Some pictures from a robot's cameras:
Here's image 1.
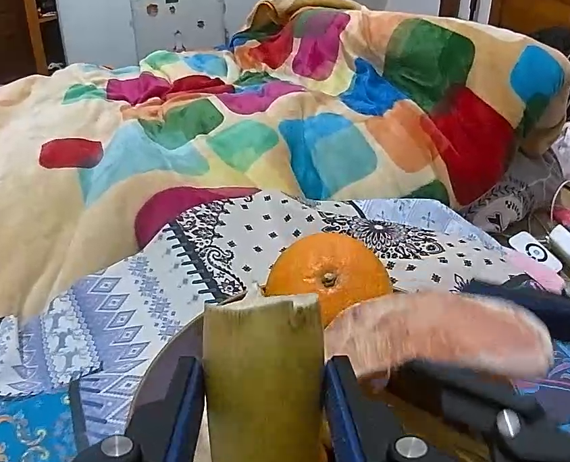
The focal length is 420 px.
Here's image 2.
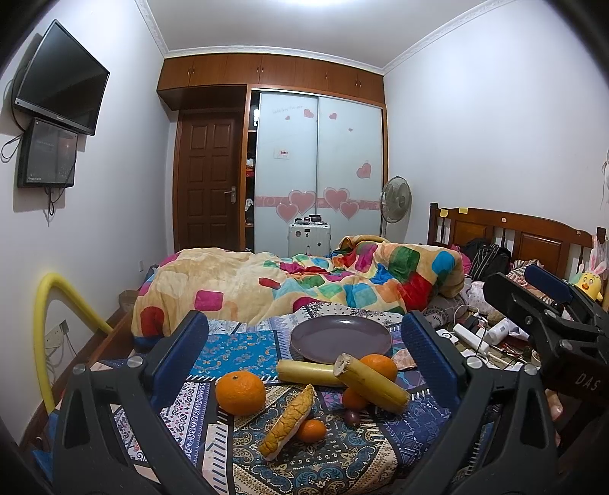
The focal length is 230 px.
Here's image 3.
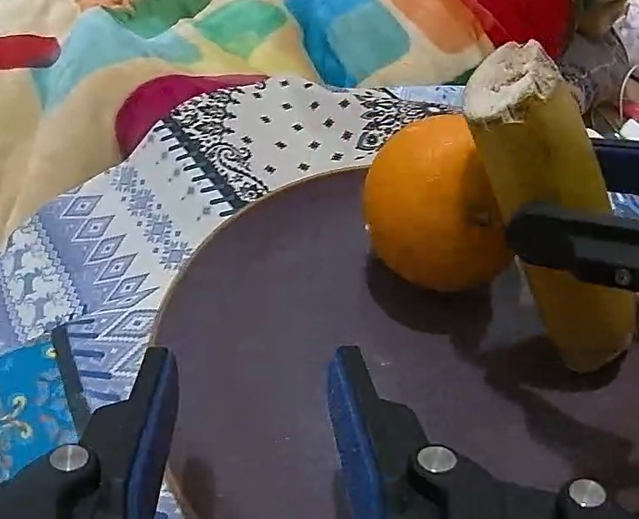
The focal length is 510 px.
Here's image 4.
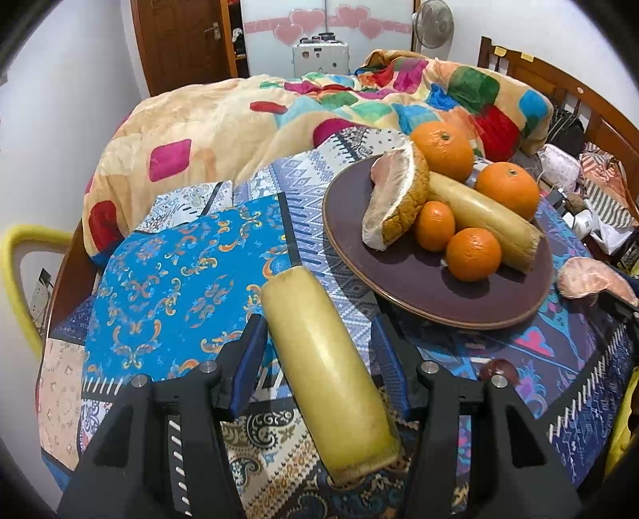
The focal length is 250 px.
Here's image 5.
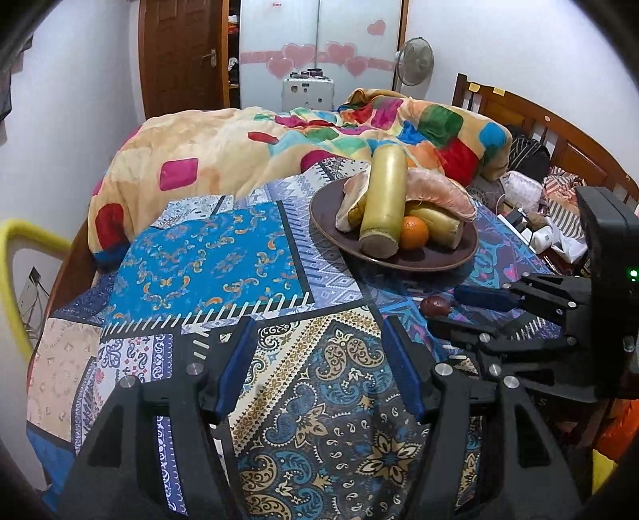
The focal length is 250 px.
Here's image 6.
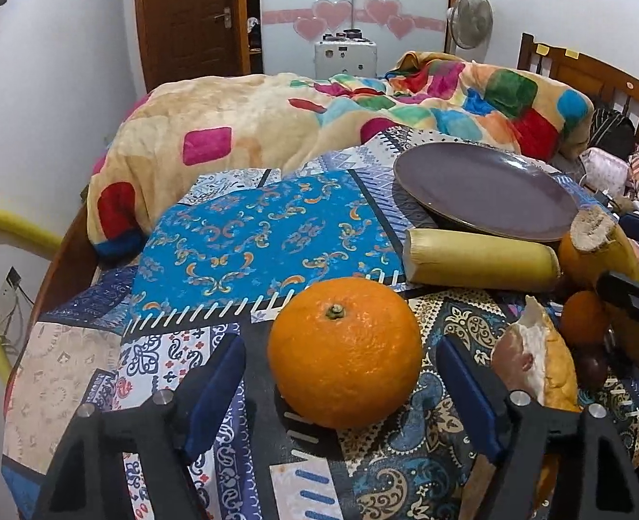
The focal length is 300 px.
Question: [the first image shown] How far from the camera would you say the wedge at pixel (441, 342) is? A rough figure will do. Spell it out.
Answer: Thirteen centimetres

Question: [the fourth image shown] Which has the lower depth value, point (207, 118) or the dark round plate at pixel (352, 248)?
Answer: The dark round plate at pixel (352, 248)

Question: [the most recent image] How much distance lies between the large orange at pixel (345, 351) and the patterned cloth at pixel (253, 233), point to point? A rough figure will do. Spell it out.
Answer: Fifteen centimetres

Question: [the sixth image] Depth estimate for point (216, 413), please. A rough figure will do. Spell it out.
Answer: Eight centimetres

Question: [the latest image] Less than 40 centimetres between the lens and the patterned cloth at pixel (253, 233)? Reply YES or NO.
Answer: YES

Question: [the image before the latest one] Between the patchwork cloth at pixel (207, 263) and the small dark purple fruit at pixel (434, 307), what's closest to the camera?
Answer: The small dark purple fruit

